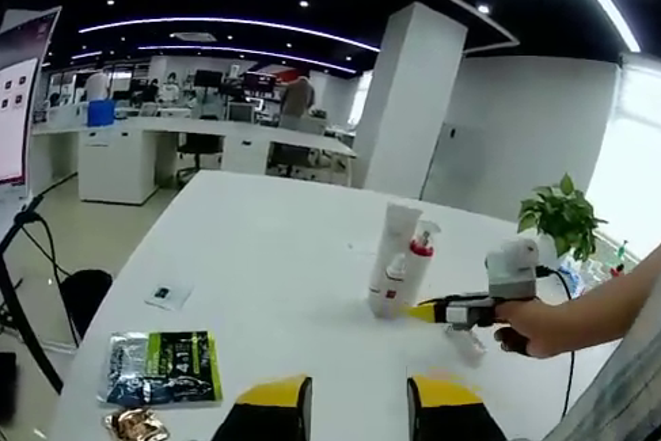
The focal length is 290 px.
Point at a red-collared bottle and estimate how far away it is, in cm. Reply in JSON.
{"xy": [418, 258], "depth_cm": 46.1}
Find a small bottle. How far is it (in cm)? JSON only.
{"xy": [382, 297], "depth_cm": 46.4}
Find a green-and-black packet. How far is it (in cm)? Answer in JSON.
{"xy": [162, 368], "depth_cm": 26.2}
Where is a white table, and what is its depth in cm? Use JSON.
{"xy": [274, 255], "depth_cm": 57.5}
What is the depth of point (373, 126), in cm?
273.1
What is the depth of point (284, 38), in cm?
473.4
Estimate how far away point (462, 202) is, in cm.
330.4
